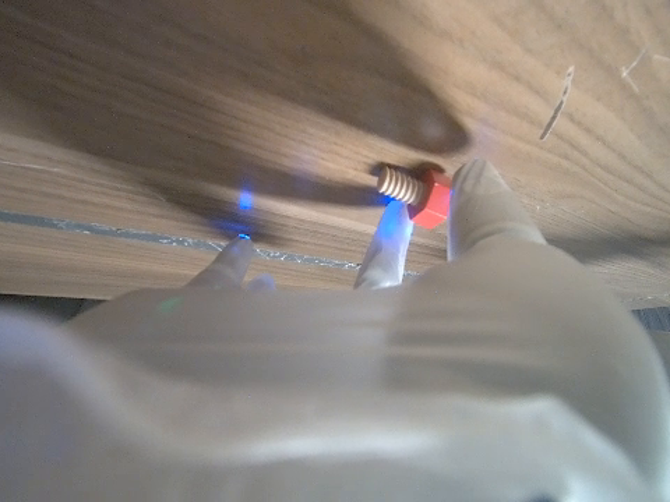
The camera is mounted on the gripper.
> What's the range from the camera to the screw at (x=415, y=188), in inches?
5.8 in
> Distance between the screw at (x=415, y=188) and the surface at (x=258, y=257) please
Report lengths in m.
0.157 m
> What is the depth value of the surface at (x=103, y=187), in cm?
15.0 cm
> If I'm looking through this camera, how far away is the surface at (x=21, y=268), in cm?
25.8 cm
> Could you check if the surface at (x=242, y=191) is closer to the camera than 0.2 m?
yes
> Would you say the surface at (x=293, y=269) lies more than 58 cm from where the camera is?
no
